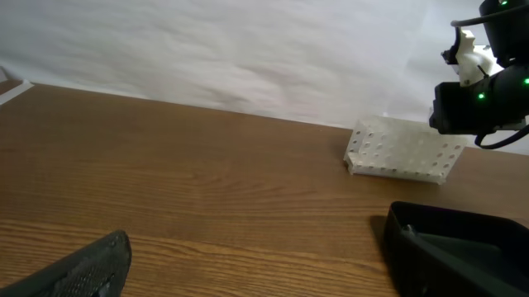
| est. length of the white perforated rack (cm) | 18.8 |
| the white perforated rack width across (cm) | 10.3 |
